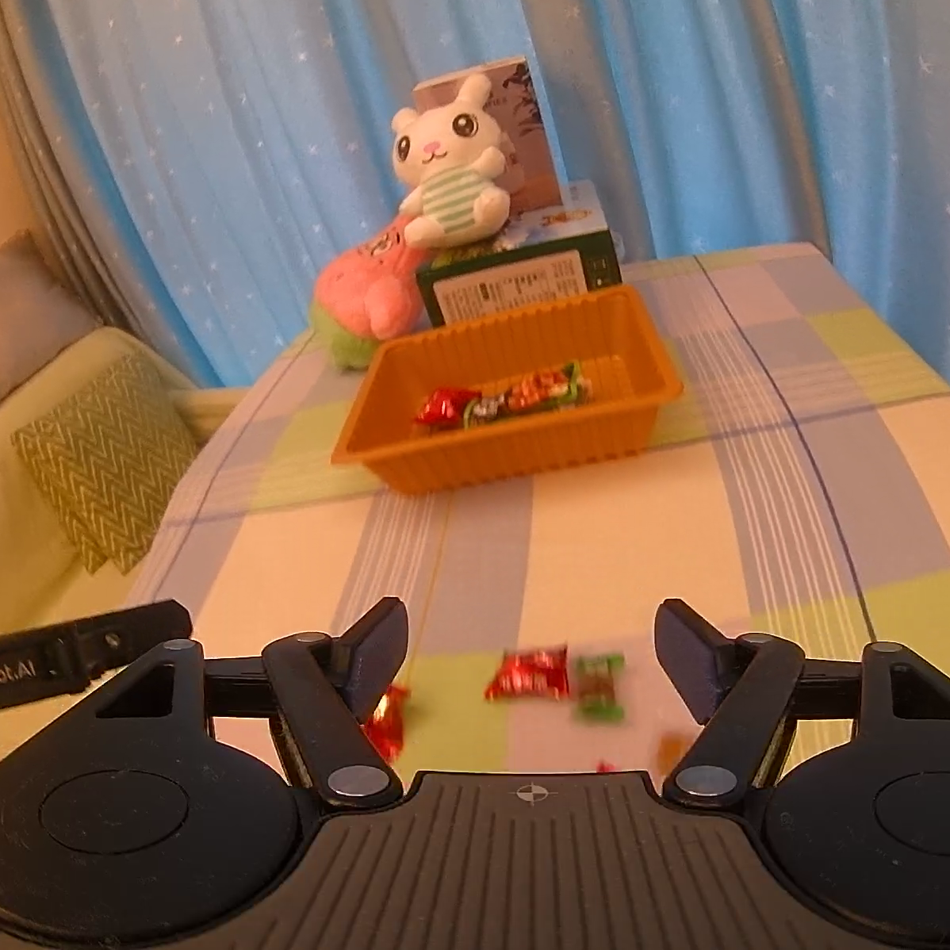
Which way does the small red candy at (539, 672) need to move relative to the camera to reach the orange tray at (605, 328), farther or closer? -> farther
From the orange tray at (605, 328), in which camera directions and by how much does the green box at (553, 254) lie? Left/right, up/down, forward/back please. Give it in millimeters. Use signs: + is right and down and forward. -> -52, -70, -21
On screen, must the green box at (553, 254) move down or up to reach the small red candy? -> down
